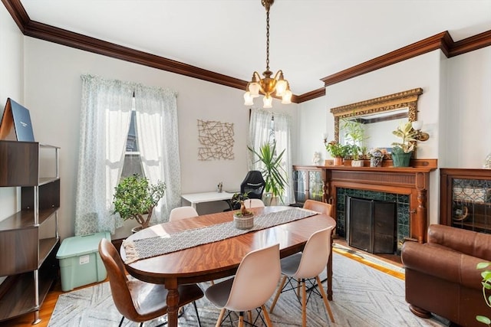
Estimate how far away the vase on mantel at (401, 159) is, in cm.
287.1
